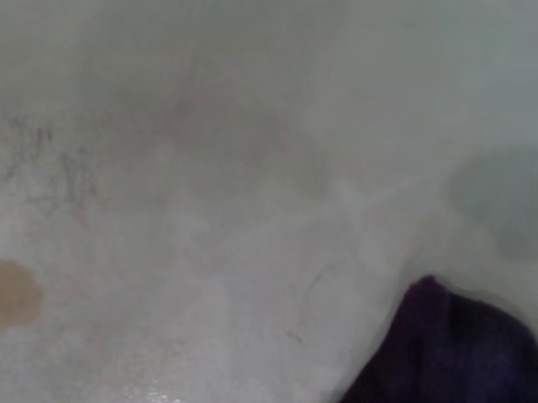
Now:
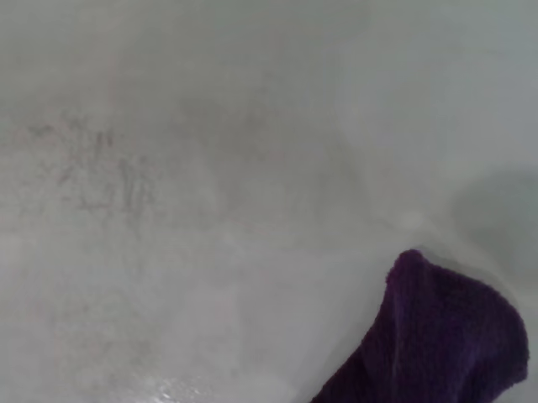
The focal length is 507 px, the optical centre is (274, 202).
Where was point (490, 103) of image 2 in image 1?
[404, 73]
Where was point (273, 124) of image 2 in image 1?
[204, 108]
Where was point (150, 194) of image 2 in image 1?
[92, 183]
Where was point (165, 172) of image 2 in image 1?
[104, 161]
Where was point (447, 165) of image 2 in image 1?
[367, 134]
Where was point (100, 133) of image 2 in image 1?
[40, 130]
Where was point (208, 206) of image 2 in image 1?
[147, 189]
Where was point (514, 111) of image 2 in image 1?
[427, 78]
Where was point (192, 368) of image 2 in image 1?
[143, 341]
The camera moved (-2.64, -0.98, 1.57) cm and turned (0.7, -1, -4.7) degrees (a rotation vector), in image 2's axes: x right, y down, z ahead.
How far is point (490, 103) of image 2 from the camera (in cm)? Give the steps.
Same point in image 1: (404, 73)
Lens distortion: small
Without the rotation = (404, 73) rotated by (-0.7, 1, 4.7) degrees = (423, 90)
Shift in x = 423 - 490 = -67 px
Pixels from centre = 423 - 274 = 149 px
Depth = (focal length * move right - pixels from centre * move ahead) / shift = (507 * (-2.64) - 149 * 1.57) / (-67) = (-1338.48 - 233.93) / (-67) = -1572.41 / (-67) = 23.5 cm
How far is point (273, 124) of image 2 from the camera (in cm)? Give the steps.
Same point in image 1: (204, 108)
Lens distortion: small
Without the rotation = (204, 108) rotated by (-0.7, 1, 4.7) degrees = (221, 110)
Shift in x = 221 - 273 = -52 px
Pixels from centre = 221 - 274 = -53 px
Depth = (focal length * move right - pixels from centre * move ahead) / shift = (507 * (-2.64) - (-53) * 1.57) / (-52) = (-1338.48 - (-83.21)) / (-52) = -1255.27 / (-52) = 24.1 cm
